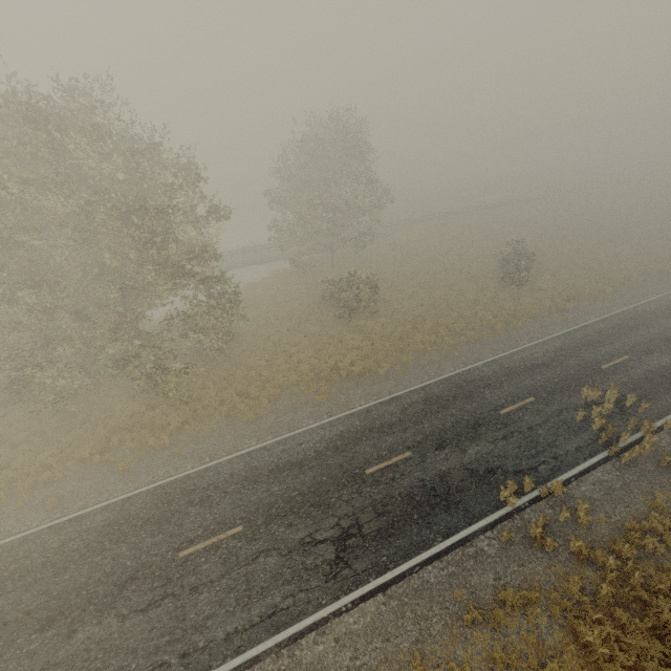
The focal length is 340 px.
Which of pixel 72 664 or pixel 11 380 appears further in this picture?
pixel 11 380

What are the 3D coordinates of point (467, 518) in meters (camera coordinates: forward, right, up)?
(12.26, 4.81, -6.68)

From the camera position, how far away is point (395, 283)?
30.6 meters

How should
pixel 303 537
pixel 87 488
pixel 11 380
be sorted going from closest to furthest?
pixel 303 537
pixel 87 488
pixel 11 380

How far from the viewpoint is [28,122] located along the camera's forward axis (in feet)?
39.4

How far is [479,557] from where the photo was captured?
1131 cm

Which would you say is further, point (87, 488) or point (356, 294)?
point (356, 294)

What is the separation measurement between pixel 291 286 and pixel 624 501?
26.3 m

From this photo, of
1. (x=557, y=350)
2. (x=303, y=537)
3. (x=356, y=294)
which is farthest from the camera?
(x=356, y=294)

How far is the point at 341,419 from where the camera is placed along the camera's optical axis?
16844mm

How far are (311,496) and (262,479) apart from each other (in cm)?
232

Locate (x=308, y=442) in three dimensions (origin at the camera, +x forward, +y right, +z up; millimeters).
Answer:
(15703, -1251, -5030)

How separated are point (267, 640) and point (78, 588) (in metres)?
6.73

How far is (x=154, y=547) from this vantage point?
12.1m

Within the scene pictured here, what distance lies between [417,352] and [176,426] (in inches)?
574

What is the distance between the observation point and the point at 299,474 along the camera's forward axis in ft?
46.7

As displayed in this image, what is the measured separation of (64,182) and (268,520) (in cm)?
1507

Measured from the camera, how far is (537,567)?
10930 millimetres

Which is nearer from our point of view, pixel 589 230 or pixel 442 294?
pixel 442 294

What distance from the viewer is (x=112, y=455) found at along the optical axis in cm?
1617

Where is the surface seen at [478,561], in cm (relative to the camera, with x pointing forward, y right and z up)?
(1120, 478, -754)

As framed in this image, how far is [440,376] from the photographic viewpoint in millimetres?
19156
